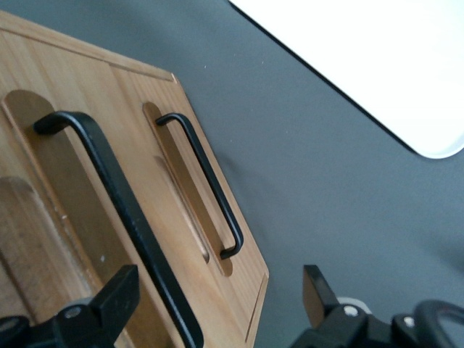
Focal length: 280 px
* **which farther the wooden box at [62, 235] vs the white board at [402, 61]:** white board
